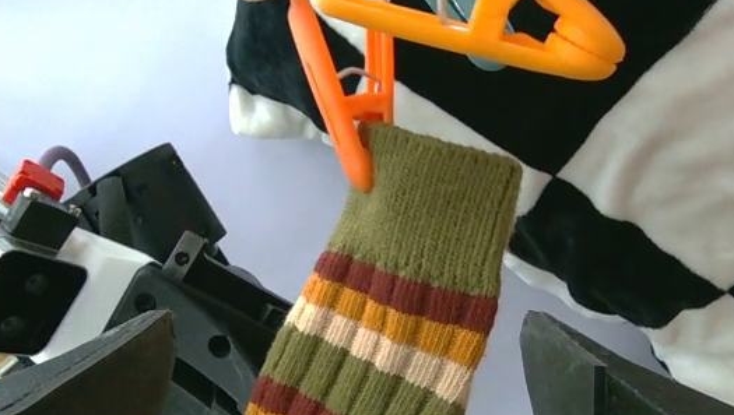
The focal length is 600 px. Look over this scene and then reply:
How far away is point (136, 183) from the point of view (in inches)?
11.61

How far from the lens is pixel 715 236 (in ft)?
1.240

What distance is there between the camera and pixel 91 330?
237mm

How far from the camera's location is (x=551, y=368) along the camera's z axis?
12.6 centimetres

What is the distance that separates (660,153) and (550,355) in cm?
28.0

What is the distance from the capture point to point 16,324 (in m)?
0.222

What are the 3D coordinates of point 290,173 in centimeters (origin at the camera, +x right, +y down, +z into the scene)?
(-8.0, -3.4, 63.0)

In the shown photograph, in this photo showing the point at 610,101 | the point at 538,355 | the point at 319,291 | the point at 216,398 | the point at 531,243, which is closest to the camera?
the point at 538,355

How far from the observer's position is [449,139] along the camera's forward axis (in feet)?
1.357

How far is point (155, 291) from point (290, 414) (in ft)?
0.261

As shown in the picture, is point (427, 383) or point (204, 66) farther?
point (204, 66)

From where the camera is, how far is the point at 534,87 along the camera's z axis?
0.371m

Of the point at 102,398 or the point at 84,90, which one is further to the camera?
the point at 84,90

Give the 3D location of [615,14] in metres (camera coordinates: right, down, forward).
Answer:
(0.138, -0.107, 0.340)

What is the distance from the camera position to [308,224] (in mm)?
647

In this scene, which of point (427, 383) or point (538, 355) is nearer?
point (538, 355)

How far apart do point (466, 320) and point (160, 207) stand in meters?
0.190

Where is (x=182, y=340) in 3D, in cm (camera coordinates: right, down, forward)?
(-6.8, 4.9, 21.9)

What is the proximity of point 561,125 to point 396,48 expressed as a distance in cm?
11.4

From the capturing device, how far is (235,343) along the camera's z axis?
0.217 metres

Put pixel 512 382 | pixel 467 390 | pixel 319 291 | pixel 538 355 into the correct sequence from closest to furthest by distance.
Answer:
pixel 538 355
pixel 467 390
pixel 319 291
pixel 512 382

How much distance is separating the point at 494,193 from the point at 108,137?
579mm

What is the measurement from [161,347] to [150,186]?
173mm
